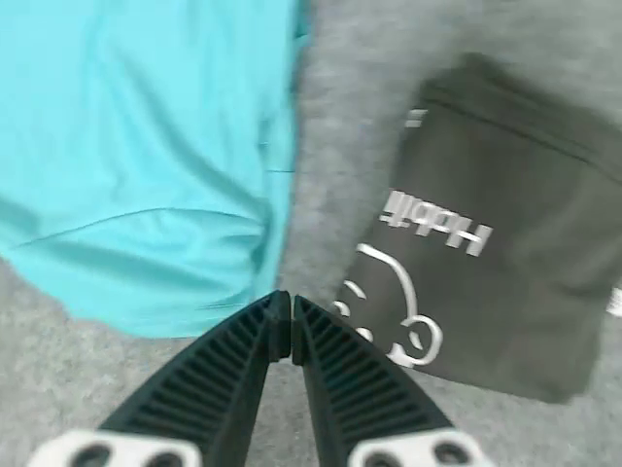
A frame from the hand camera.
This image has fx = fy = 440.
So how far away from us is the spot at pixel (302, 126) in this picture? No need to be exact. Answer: 0.25 meters
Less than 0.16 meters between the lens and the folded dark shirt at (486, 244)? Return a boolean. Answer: false
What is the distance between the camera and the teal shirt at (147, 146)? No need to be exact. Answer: 0.23 meters
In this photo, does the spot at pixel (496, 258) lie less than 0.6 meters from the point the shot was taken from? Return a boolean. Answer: true
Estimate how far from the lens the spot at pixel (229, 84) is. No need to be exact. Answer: 0.22 meters
